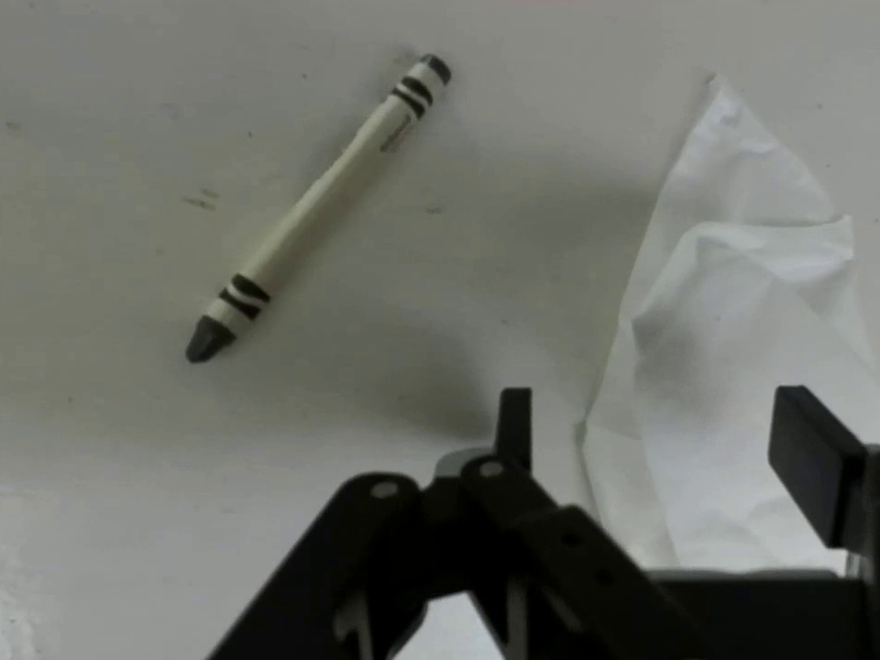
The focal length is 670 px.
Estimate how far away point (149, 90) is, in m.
0.139
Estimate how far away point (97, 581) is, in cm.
13.7
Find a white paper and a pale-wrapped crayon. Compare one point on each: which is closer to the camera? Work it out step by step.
White paper: pixel (740, 357), depth: about 21.6 cm
Pale-wrapped crayon: pixel (316, 202), depth: about 15.3 cm
Compare the depths: 15.3 < 21.6
Answer: pale-wrapped crayon
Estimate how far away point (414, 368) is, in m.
0.166
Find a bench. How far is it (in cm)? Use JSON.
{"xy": [173, 505], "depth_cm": 14.3}
